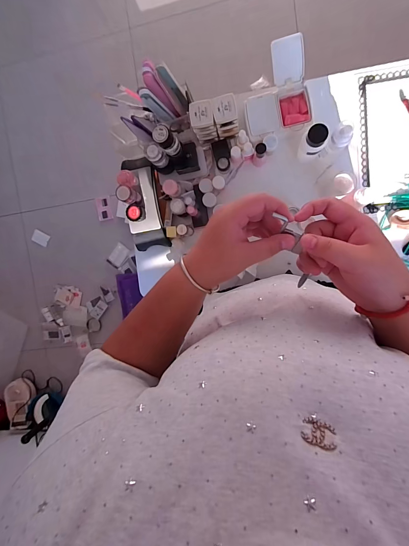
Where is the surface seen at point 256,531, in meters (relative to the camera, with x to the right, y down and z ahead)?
(0.032, 0.159, 0.172)

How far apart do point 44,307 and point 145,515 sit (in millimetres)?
1624

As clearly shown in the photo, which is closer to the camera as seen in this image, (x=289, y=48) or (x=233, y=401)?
(x=233, y=401)

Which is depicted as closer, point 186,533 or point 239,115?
point 186,533

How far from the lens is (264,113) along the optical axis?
1.979 feet

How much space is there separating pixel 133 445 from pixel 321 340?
0.642 feet

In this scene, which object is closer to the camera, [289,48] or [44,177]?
[289,48]

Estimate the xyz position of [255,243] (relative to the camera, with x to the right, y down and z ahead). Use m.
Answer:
(0.058, -0.033, 0.316)

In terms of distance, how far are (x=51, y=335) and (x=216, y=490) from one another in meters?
1.682

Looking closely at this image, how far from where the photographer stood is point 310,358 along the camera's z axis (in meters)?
0.251

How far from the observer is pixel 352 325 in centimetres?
31.8

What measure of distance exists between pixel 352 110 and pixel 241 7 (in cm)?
110.7

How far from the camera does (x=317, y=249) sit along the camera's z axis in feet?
0.969

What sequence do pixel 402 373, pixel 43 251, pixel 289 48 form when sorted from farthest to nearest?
pixel 43 251 → pixel 289 48 → pixel 402 373

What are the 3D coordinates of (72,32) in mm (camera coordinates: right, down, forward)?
(-778, -1414, 1641)

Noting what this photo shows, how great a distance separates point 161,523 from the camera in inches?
7.03

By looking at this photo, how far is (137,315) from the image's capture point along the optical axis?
1.216ft

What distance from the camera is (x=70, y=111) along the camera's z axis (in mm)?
1708

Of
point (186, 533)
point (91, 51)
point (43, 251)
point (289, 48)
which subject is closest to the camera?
point (186, 533)

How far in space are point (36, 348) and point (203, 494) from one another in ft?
5.768

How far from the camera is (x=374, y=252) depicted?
0.923 ft

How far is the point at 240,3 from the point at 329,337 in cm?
162.2

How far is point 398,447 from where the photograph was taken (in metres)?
0.192
